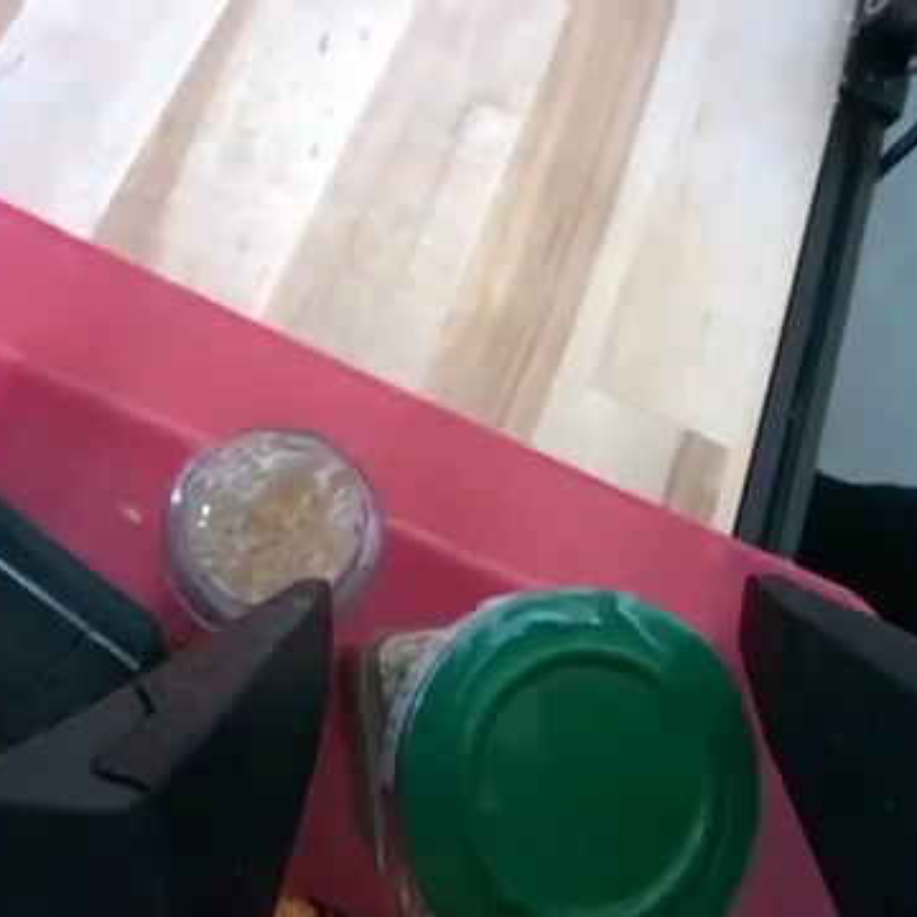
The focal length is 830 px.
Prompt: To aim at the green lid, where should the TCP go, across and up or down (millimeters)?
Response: right: 2 millimeters, then down: 3 millimeters

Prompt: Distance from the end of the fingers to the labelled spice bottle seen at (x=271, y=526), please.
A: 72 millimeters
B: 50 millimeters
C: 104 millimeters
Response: B

